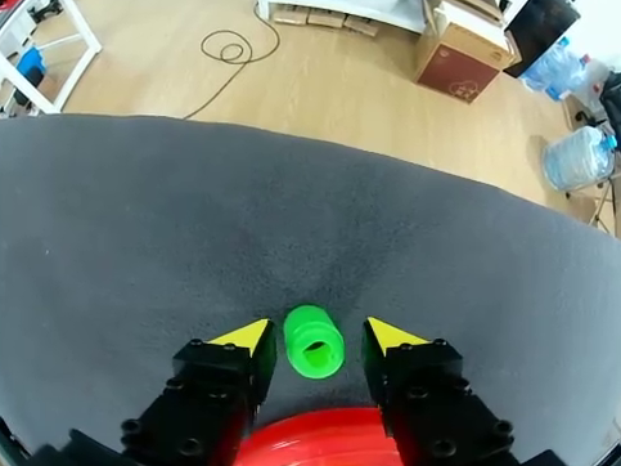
the green cylinder at pixel 314,344 camera distance (cm) ... 10.6
point 318,125 camera distance (cm) ... 99.2
point 356,424 observed depth (cm) ... 13.0
deeper of point 237,247 and point 230,1 ... point 230,1
dist point 318,125 to the green cylinder at pixel 314,344 (cm) ... 99.8
